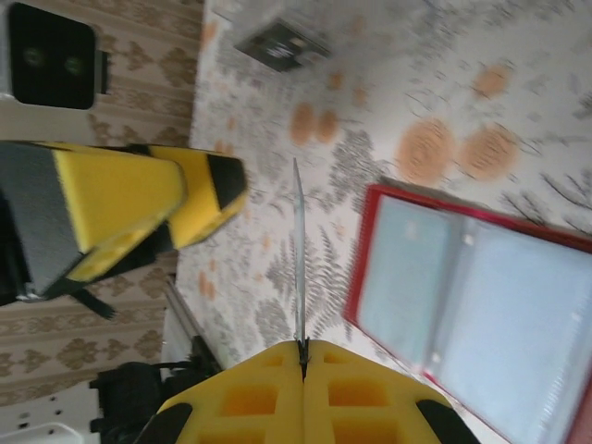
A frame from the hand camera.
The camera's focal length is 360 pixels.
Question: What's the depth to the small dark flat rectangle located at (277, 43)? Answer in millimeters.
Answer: The range from the camera to the small dark flat rectangle located at (277, 43) is 306 mm.

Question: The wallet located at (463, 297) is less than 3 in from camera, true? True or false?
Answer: false

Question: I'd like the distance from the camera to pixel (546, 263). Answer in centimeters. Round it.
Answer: Seen from the camera, pixel (546, 263) lies at a depth of 16 cm.

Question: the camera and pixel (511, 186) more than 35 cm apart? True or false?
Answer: false

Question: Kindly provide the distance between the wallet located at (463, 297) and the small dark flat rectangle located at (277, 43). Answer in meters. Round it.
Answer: From the wallet located at (463, 297) to the small dark flat rectangle located at (277, 43) it is 0.25 m.

